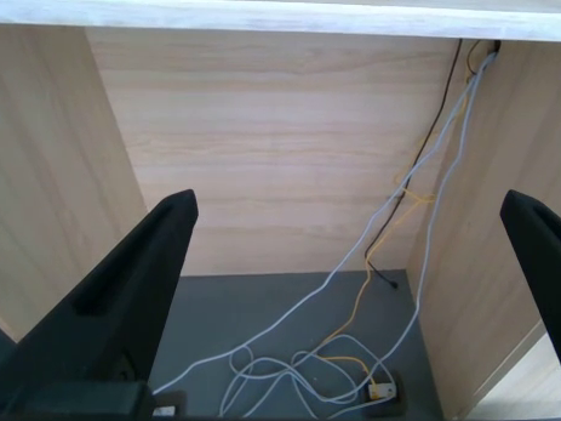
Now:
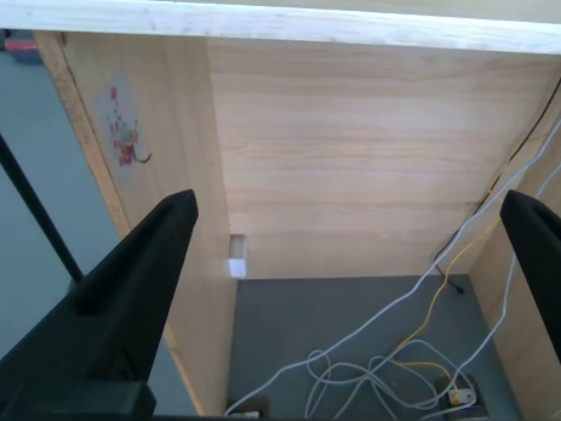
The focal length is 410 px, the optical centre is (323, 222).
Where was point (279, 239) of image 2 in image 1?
[203, 234]
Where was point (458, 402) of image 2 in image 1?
[377, 396]
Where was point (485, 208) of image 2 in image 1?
[404, 201]
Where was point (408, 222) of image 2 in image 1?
[332, 217]
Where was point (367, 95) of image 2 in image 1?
[260, 89]
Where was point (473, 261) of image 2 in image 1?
[408, 255]
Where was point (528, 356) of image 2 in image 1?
[446, 350]
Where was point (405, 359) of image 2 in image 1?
[327, 354]
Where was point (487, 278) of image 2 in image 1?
[417, 273]
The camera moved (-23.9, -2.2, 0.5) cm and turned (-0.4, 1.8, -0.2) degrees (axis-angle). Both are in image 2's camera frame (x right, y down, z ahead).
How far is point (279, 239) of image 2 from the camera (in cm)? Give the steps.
In image 1: (203, 234)
Lens distortion: small
Corrected for the turn = (203, 234) rotated by (0.4, -1.8, 0.2) degrees = (189, 231)
Shift in x = 189 - 279 = -90 px
Pixels from centre = 189 - 323 = -134 px
Depth = (focal length × move right - pixels from centre × move ahead) / shift = (410 × (-23.9) - (-134) × 0.5) / (-90) = (-9799 - (-67)) / (-90) = -9732 / (-90) = 108.1 cm
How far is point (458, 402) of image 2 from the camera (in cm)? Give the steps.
In image 1: (377, 396)
Lens distortion: small
Corrected for the turn = (377, 396) rotated by (0.4, -1.8, 0.2) degrees = (363, 392)
Shift in x = 363 - 458 = -95 px
Pixels from centre = 363 - 323 = 40 px
Depth = (focal length × move right - pixels from centre × move ahead) / shift = (410 × (-23.9) - 40 × 0.5) / (-95) = (-9799 - 20) / (-95) = -9819 / (-95) = 103.4 cm
